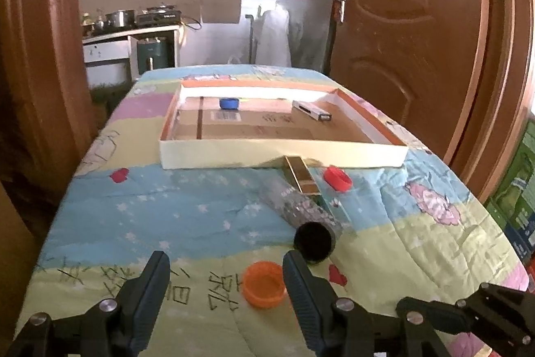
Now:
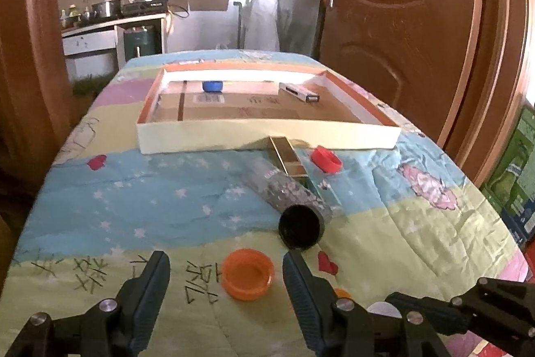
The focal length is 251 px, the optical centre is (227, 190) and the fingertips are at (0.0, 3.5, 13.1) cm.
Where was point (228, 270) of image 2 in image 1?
[248, 280]
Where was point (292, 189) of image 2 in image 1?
[306, 207]
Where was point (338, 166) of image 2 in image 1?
[348, 185]
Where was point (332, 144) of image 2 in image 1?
[343, 163]
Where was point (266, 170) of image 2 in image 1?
[282, 188]
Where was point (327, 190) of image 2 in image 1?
[338, 208]
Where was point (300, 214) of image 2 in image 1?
[314, 231]
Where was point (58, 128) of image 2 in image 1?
[78, 138]
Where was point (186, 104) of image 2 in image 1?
[204, 121]
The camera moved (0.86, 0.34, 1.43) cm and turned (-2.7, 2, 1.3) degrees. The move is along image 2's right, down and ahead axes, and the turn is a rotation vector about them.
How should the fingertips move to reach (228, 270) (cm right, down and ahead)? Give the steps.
Match in image 1: (248, 280)
Lens distortion: too large to triangulate
Estimated depth ≈ 13.8 cm
Right of the camera = (x - centre x) * depth / focal length = (228 - 227) * 13.8 / 251 = 0.1 cm
Down from the camera = (y - centre y) * depth / focal length = (270 - 190) * 13.8 / 251 = 4.4 cm
From the fingertips = (right, down, depth) - fingertips = (0.1, 4.4, 13.8) - (0.0, 3.5, 13.1) = (0.1, 0.9, 0.7) cm
Between the fingers? maybe
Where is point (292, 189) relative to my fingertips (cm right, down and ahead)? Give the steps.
Match in image 1: (306, 207)
Lens distortion: small
With the camera's turn undone = (306, 207) rotated by (2.7, -2, -1.3) degrees = (297, 193)
Shift in x = 297 - 292 = 5 px, too small to triangulate
Estimated depth ≈ 18.0 cm
Right of the camera = (x - centre x) * depth / focal length = (292 - 227) * 18.0 / 251 = 4.7 cm
Down from the camera = (y - centre y) * depth / focal length = (189 - 190) * 18.0 / 251 = -0.1 cm
From the fingertips = (right, down, depth) - fingertips = (4.7, -0.1, 18.0) - (0.0, 3.5, 13.1) = (4.7, -3.6, 4.9) cm
Between the fingers? no
